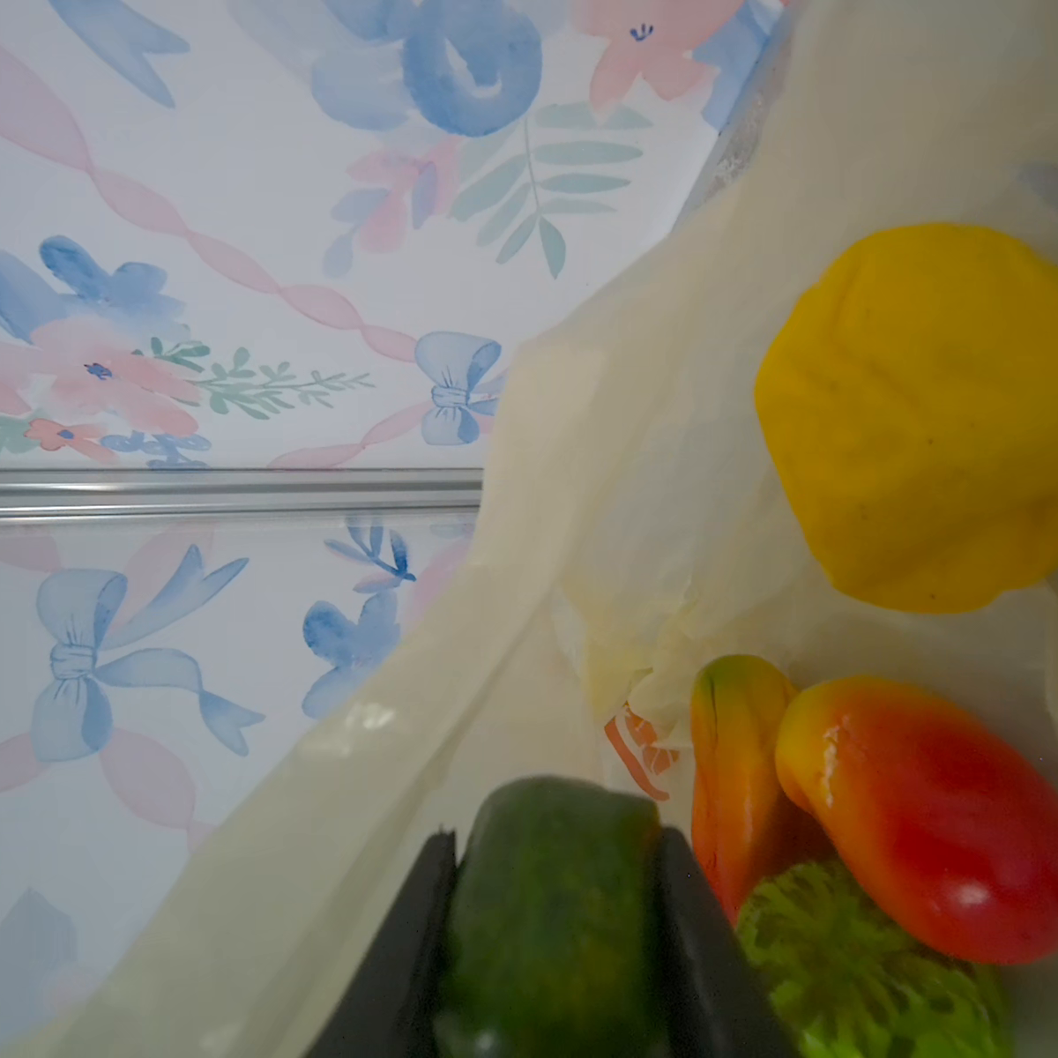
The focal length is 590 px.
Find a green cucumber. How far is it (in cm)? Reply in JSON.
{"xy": [549, 979], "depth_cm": 6.8}
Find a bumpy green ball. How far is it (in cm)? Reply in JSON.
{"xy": [867, 994], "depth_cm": 14.5}
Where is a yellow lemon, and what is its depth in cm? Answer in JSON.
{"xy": [978, 406], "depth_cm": 10.8}
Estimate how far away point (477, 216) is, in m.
0.333
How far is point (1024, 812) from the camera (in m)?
0.127
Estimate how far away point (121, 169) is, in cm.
28.9
